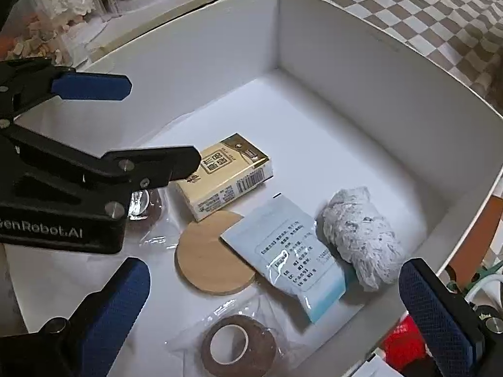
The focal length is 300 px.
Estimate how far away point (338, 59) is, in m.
0.271
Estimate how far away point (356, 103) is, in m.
0.287
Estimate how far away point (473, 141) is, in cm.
19.7
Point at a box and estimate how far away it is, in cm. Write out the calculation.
Position in the image: (233, 166)
Edge pixels: (183, 196), (260, 150)
Apparent size = √((260 - 183)² + (196 - 150)²) = 90 px
True size ≈ 7.5 cm
Depth = focal length × true size / apparent size = 300 × 7.5 / 90 = 25.0 cm
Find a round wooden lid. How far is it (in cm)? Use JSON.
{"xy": [206, 263], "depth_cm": 21.9}
